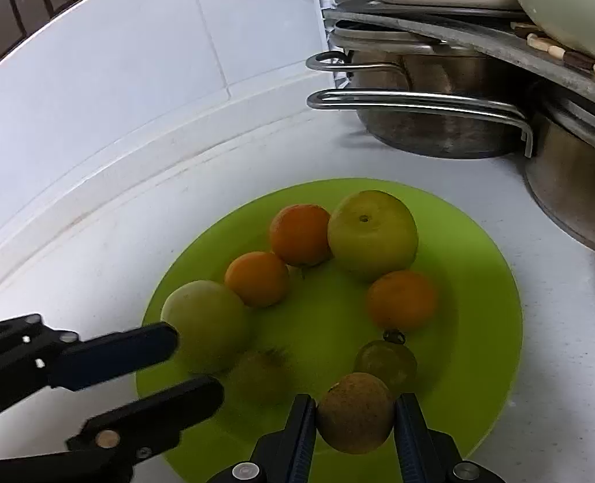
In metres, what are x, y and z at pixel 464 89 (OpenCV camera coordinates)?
(0.119, -0.122, 0.233)

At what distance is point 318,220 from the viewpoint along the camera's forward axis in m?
0.204

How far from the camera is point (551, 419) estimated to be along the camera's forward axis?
0.398ft

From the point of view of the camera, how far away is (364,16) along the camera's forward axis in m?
0.254

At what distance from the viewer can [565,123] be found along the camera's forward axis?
16.0 centimetres

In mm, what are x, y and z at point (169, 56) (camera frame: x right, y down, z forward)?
(-150, -214, 349)

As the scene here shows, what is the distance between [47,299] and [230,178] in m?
0.234

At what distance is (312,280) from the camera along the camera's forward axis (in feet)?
0.709

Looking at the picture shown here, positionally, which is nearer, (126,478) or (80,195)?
(126,478)

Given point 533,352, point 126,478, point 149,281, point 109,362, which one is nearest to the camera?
point 126,478

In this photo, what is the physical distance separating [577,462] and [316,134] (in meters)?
0.362

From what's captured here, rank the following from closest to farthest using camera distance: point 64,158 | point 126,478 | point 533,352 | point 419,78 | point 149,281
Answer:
1. point 126,478
2. point 533,352
3. point 419,78
4. point 149,281
5. point 64,158

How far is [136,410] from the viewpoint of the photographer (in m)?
0.095

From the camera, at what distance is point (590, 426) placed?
11.0 cm

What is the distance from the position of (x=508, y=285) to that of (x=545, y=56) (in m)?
0.122

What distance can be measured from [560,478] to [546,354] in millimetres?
68

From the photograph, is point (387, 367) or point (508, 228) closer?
point (387, 367)

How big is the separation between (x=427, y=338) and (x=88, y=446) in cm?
15.6

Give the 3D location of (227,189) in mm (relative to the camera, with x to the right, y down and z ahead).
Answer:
(-67, -50, 335)

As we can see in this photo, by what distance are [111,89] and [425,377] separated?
0.420 metres

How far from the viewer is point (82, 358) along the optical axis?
11.5 cm

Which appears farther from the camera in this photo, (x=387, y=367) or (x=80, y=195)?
(x=80, y=195)

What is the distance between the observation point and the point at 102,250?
0.332m
